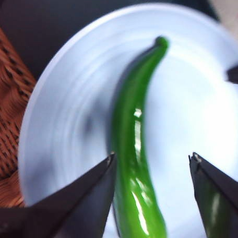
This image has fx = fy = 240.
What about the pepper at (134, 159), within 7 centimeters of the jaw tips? yes
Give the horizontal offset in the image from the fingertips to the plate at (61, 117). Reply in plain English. Estimate: 7.1 centimeters to the left.
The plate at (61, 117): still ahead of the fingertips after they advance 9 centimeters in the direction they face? no
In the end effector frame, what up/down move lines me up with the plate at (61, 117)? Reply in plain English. That's 0.4 centimeters up, gripper frame.
